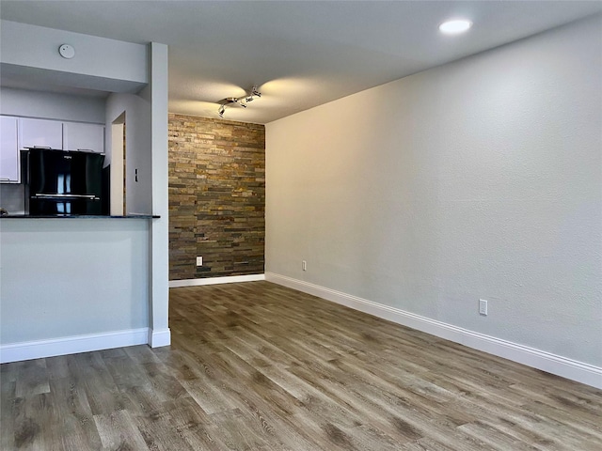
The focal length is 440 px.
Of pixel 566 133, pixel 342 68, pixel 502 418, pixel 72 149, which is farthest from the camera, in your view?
pixel 72 149

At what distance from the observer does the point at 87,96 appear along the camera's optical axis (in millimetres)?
5629

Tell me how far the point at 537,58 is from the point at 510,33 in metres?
0.27

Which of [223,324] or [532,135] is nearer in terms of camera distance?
[532,135]

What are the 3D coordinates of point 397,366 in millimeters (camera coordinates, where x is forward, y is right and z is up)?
(3156, 689, -1011)

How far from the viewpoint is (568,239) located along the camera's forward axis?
2.97m

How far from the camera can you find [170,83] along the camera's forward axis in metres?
4.54

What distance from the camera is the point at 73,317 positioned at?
339 cm

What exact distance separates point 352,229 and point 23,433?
3.60 meters

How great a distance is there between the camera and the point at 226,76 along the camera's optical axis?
4.30 metres

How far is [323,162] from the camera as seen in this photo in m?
5.54

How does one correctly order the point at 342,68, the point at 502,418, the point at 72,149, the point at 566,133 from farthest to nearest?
the point at 72,149, the point at 342,68, the point at 566,133, the point at 502,418

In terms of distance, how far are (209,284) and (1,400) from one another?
3867 mm

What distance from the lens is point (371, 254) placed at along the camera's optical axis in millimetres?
4750

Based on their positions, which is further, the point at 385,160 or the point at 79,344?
the point at 385,160

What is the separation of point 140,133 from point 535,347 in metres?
3.63

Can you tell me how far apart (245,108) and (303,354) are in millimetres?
3455

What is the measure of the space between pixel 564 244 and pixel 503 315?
0.72m

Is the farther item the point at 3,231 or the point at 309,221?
the point at 309,221

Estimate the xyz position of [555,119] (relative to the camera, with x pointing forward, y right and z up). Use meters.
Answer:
(3.03, 1.75, 0.73)

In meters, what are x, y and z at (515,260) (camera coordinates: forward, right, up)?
(3.29, 1.60, -0.26)

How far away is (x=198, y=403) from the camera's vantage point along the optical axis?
8.29 ft

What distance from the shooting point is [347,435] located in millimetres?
2184
